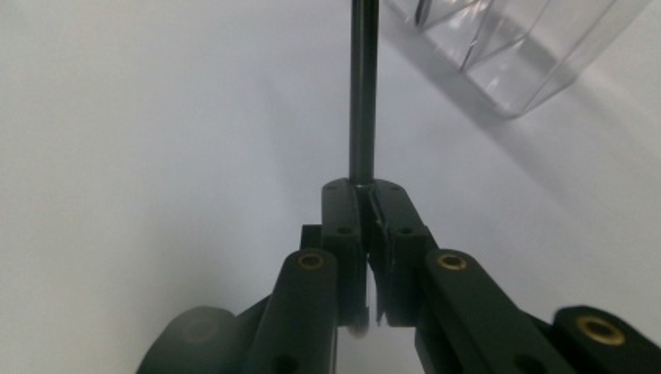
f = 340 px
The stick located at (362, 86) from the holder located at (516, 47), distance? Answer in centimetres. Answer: The distance is about 12.1 centimetres.
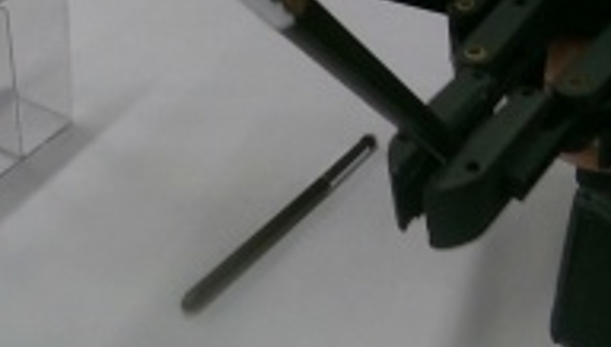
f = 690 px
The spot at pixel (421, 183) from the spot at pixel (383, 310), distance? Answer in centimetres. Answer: The distance is about 12.1 centimetres.
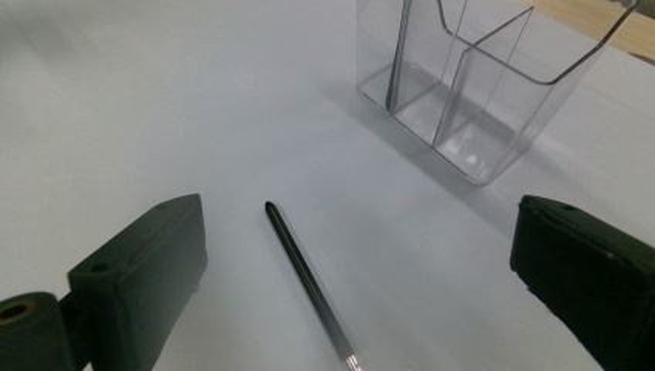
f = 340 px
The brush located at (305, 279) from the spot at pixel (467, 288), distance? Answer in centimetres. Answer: The distance is about 8.9 centimetres.
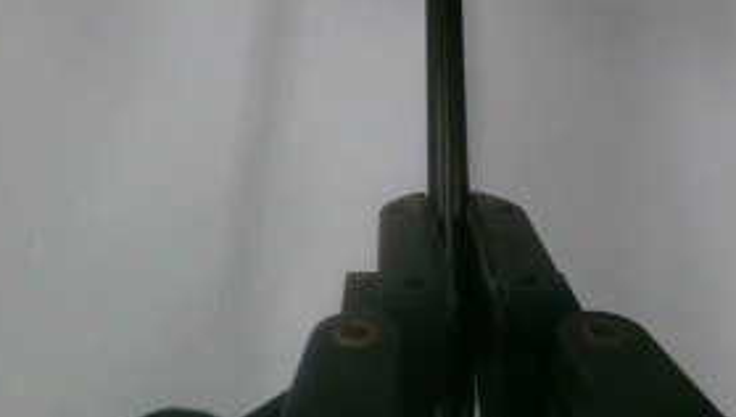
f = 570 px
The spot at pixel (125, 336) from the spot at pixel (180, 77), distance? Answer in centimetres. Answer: The distance is about 7.8 centimetres.
